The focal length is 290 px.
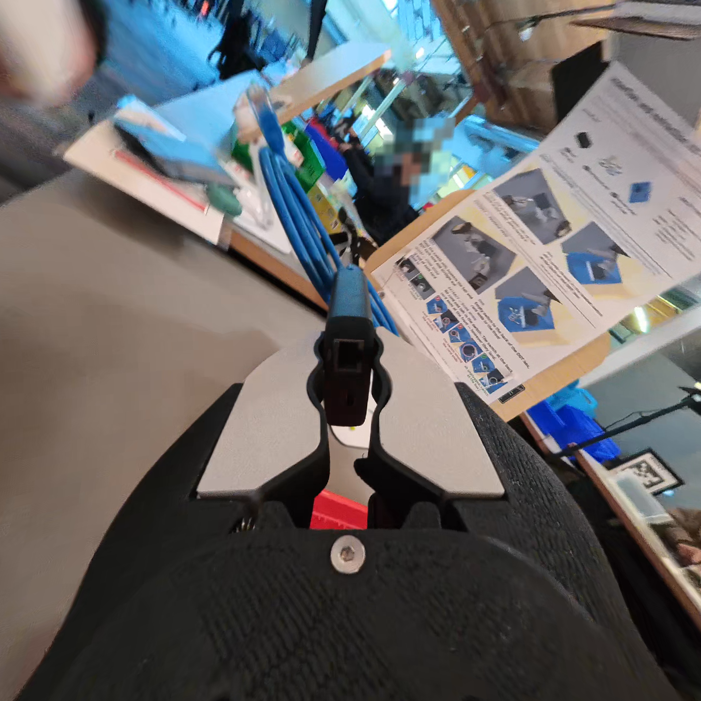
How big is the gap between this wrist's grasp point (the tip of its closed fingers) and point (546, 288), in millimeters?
417

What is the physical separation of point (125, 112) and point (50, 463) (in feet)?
1.80

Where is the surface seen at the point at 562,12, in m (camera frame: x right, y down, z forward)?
(2.386, -3.806, 3.317)

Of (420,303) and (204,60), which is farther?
(204,60)

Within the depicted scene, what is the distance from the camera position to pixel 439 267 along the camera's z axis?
475 millimetres

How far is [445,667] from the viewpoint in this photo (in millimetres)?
39

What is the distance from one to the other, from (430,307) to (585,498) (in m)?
1.42

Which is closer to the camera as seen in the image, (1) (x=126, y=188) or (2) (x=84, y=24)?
(2) (x=84, y=24)

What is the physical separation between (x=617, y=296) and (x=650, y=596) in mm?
1341

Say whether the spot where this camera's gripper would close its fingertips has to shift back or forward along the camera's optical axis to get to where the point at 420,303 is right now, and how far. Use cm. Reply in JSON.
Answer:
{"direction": "forward", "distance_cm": 33.2}

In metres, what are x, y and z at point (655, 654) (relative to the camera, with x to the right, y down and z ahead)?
(1.067, 1.060, 1.027)

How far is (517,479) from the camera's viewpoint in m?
0.07

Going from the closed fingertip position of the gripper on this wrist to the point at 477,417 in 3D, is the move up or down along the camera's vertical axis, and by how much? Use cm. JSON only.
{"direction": "down", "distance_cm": 2.7}

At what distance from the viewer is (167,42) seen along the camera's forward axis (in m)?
3.69

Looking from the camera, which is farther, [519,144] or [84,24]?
[519,144]

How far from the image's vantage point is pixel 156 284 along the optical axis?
37.8 cm

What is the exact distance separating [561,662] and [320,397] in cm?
8.0

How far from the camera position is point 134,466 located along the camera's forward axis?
0.25 meters

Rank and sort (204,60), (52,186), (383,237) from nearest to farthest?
(52,186) → (383,237) → (204,60)

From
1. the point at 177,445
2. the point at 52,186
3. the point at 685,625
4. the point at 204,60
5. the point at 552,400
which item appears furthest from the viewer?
the point at 204,60

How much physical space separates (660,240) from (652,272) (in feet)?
0.14

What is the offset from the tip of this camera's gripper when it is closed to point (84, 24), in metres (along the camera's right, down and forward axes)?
(-0.081, -0.092, -0.054)

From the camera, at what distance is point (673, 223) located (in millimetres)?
391

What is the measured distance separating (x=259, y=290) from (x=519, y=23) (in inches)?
237.39

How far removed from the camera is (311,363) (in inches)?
4.04

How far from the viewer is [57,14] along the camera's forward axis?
7.6cm

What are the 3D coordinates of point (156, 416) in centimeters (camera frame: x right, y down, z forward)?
(-18.7, 6.4, 28.4)
